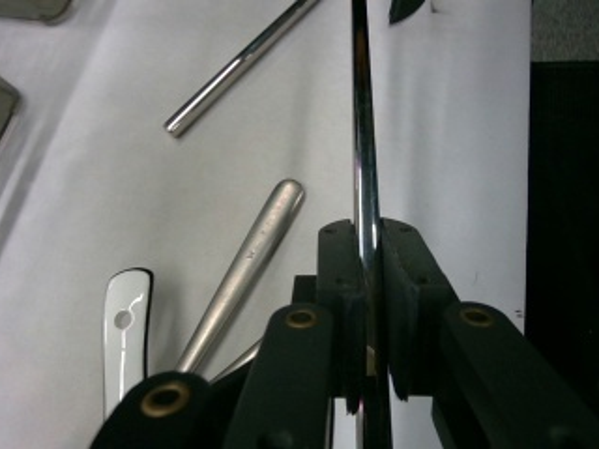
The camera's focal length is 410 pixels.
- Determine the additional camera distance of the surface at 4,96 over the surface at 21,333.
- Roughly 31 mm
- Tell me how far into the scene the surface at 296,260 sits, measured from the camera.
- Roughly 166 mm
- what depth is the surface at 487,277 at
- Roughly 151 mm
- What's the camera's distance to the surface at 446,150?
- Roughly 170 mm
